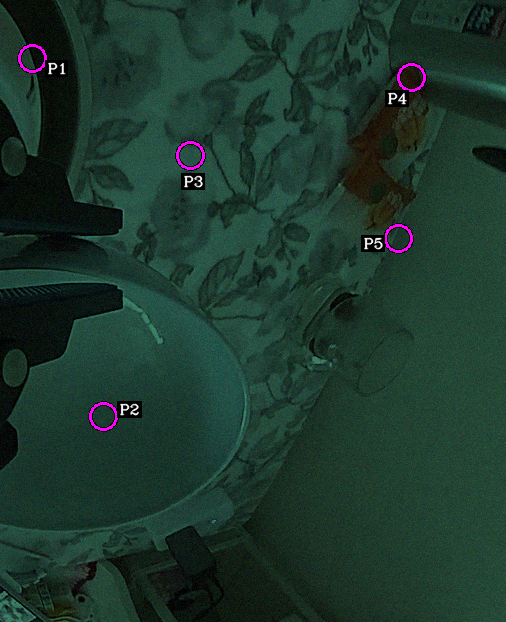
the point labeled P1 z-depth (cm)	20.7
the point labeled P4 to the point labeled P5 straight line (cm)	23.0
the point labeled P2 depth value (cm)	17.2
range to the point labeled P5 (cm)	59.0
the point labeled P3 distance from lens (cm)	35.5
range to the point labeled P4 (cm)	39.8
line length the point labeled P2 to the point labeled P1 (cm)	17.9
